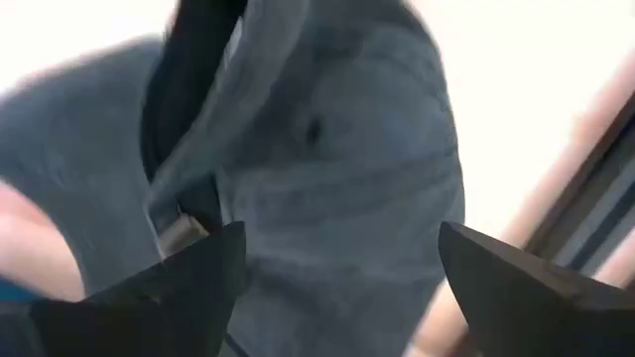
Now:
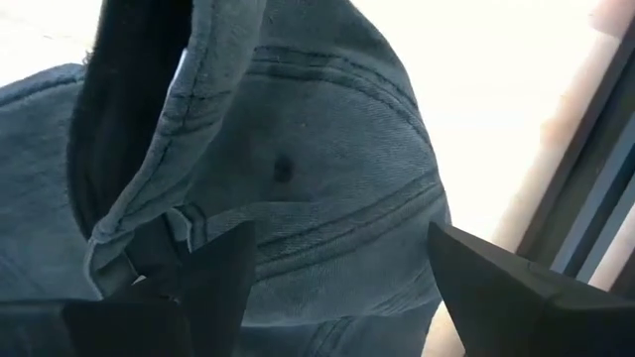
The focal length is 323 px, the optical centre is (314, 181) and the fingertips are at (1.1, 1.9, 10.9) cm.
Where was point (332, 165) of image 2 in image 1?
[358, 132]
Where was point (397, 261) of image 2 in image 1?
[406, 226]
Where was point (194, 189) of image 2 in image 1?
[240, 151]
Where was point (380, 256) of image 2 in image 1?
[389, 221]
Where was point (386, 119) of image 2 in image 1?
[414, 92]
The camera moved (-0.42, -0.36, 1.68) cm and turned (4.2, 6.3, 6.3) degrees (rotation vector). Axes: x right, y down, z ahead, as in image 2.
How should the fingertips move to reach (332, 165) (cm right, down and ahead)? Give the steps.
Match in image 1: (358, 132)
Lens distortion: small, but the parallax is too slight for a reliable depth
Depth ≈ 10.3 cm
Right of the camera = (x - centre x) * depth / focal length = (332 - 314) * 10.3 / 323 = 0.6 cm
Down from the camera = (y - centre y) * depth / focal length = (165 - 181) * 10.3 / 323 = -0.5 cm
Offset = (right, down, depth) - fingertips = (0.6, -0.5, 10.3) - (1.1, 1.9, 10.9) = (-0.5, -2.4, -0.6) cm
If I closed now, would that point be between the fingertips? no
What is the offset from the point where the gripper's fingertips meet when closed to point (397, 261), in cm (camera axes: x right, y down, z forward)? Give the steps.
Match in image 1: (406, 226)
Lens distortion: small
Corrected for the turn = (406, 226) rotated by (-4.2, -6.3, -6.3) degrees = (375, 241)
Parallax in x = 375 - 397 = -22 px
Pixels from centre = 375 - 314 = 61 px
Depth = (focal length * move right - pixels from centre * move ahead) / parallax = (323 * (-0.42) - 61 * 1.68) / (-22) = (-135.66 - 102.48) / (-22) = -238.14 / (-22) = 10.8 cm
Right of the camera = (x - centre x) * depth / focal length = (397 - 314) * 10.8 / 323 = 2.8 cm
Down from the camera = (y - centre y) * depth / focal length = (261 - 181) * 10.8 / 323 = 2.7 cm
Offset = (right, down, depth) - fingertips = (2.8, 2.7, 10.8) - (1.1, 1.9, 10.9) = (1.7, 0.8, -0.1) cm
If I closed now, would that point be between the fingertips? yes
